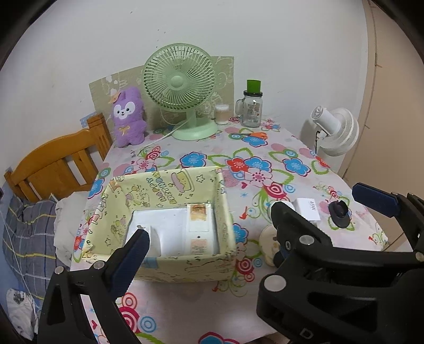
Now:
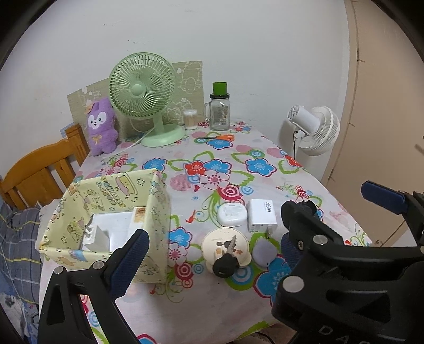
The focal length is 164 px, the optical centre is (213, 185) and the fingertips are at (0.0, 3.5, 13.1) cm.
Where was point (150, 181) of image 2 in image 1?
[210, 179]
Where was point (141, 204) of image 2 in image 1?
[195, 200]
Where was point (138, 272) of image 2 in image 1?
[213, 272]
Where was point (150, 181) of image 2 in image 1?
[212, 179]
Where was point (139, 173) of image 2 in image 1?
[200, 171]
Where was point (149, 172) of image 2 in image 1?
[210, 169]
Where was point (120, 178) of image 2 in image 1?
[177, 174]
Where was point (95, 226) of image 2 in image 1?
[148, 226]
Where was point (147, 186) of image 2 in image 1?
[207, 184]
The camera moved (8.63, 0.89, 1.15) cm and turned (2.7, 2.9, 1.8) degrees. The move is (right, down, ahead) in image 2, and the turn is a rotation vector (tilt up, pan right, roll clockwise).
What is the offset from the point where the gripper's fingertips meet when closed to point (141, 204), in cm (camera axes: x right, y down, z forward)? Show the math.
Same point in image 1: (195, 200)
Lens distortion: too large to triangulate
Depth by eye ≈ 27.9 cm
Right of the camera ≈ -13.4 cm
Down from the camera ≈ 3.5 cm
From the fingertips = (right, down, depth) − fingertips = (-13.4, 3.5, 27.9) − (0.0, 3.5, 13.1) = (-13.4, 0.0, 14.8) cm
Between the fingers? no
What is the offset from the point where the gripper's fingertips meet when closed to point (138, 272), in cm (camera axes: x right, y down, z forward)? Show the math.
Same point in image 1: (213, 272)
Lens distortion: too large to triangulate
Depth by eye ≈ 16.2 cm
Right of the camera ≈ -9.1 cm
Down from the camera ≈ 10.7 cm
From the fingertips = (right, down, depth) − fingertips = (-9.1, 10.7, 16.2) − (0.0, 3.5, 13.1) = (-9.1, 7.2, 3.1) cm
Between the fingers? no
